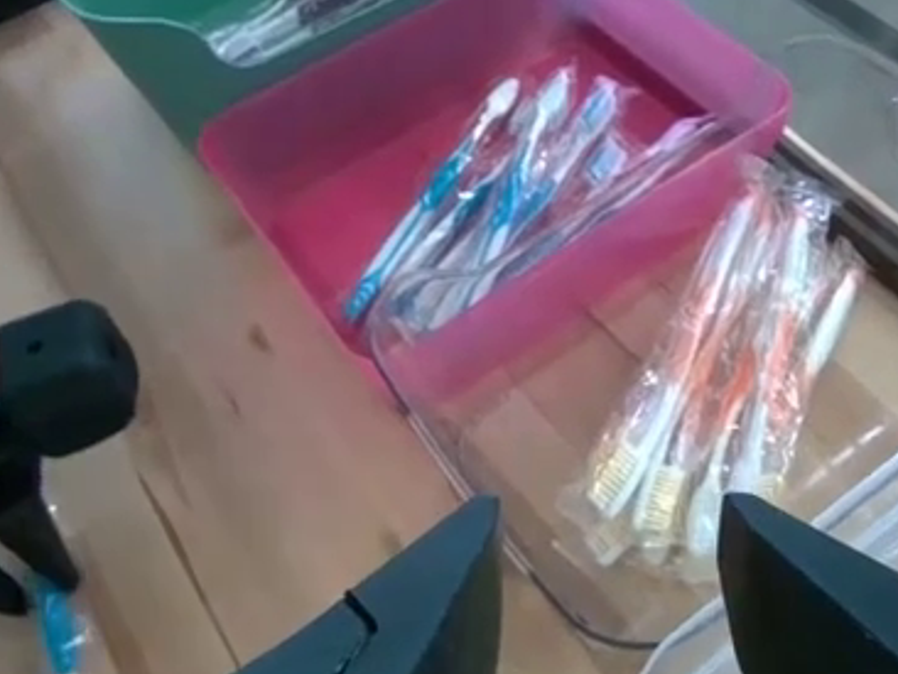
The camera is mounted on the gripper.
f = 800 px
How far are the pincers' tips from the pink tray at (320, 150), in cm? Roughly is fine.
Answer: 41
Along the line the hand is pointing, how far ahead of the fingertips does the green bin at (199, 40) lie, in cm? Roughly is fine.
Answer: 32
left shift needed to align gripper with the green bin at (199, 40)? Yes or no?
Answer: Yes.
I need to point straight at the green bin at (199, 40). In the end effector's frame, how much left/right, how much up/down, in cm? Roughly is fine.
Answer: left 18, then up 8
